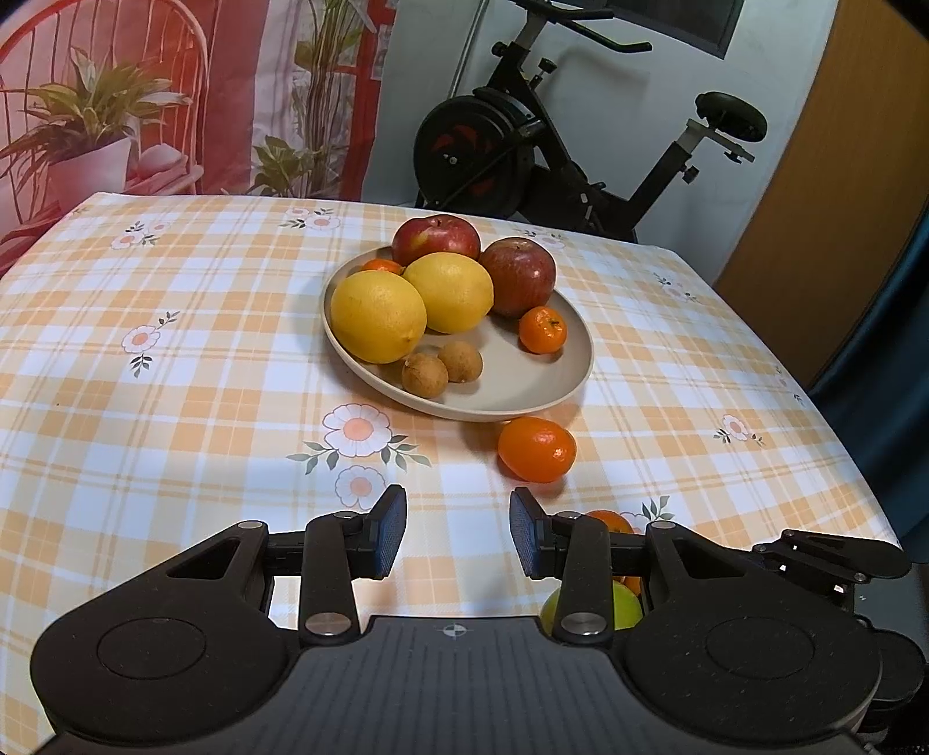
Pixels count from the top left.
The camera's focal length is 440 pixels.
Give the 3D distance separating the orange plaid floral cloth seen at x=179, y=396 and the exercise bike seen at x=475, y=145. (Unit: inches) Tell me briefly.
It comes to 51.5 inches.
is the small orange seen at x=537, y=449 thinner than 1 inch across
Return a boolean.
false
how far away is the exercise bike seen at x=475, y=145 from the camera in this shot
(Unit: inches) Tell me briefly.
Maybe 48.6 inches.
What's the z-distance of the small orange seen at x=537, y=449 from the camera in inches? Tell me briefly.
8.9 inches from the camera.
